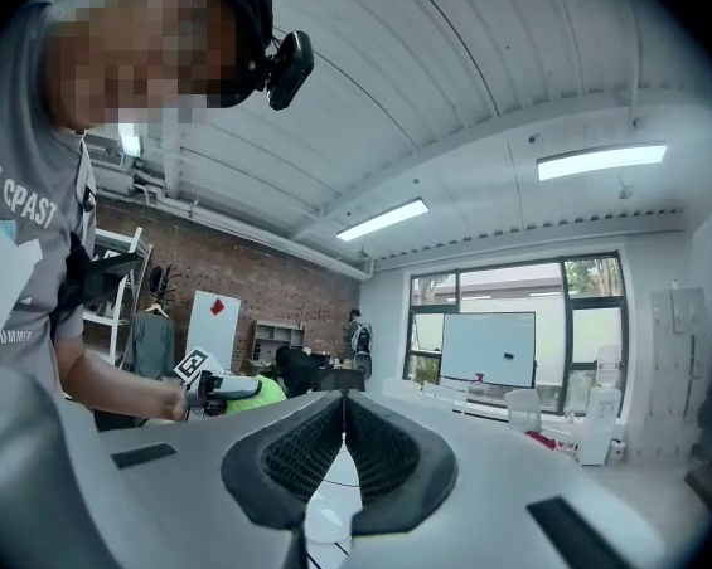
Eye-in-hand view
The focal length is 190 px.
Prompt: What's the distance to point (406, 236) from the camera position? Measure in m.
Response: 3.009m

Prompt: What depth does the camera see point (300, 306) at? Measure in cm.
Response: 330.1cm

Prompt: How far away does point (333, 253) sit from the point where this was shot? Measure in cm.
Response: 394.4cm

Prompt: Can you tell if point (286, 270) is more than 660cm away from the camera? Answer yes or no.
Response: No

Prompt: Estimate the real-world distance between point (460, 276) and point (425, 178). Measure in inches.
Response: 79.7in

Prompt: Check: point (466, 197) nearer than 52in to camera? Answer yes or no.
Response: No

